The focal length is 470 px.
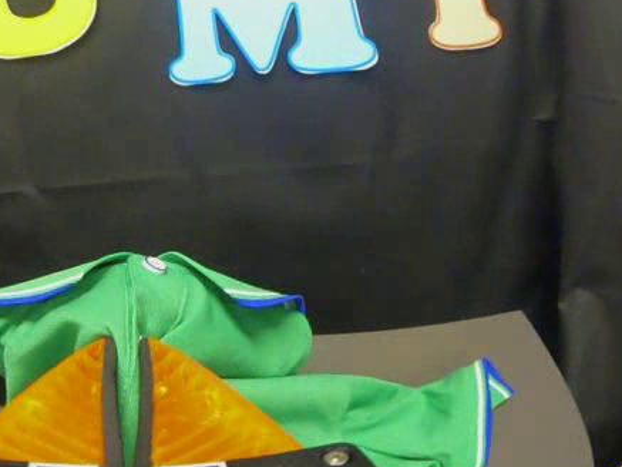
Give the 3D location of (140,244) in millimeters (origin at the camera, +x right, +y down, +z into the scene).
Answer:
(-312, 27, 824)

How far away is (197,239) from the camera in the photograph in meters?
0.837

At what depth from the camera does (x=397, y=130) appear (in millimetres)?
777

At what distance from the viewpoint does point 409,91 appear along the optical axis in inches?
29.54

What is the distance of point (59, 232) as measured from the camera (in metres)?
0.781

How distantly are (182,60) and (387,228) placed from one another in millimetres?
497

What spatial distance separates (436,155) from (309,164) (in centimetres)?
23.1

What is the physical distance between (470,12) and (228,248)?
65.4 centimetres

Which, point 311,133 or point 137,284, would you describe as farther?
point 311,133

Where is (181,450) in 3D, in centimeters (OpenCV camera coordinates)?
(-2.2, 5.5, 8.8)

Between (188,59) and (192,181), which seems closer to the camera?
(188,59)

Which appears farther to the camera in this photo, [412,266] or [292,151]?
[412,266]

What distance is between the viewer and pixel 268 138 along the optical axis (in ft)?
2.514

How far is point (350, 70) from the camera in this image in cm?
72.5

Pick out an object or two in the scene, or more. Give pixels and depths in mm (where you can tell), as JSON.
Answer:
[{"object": "grey table", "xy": [531, 385]}, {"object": "shirt", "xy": [197, 328], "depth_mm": 154}]

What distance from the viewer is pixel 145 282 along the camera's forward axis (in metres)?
0.159

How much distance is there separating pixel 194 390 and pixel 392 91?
0.723 meters

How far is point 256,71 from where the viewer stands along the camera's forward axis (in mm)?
715
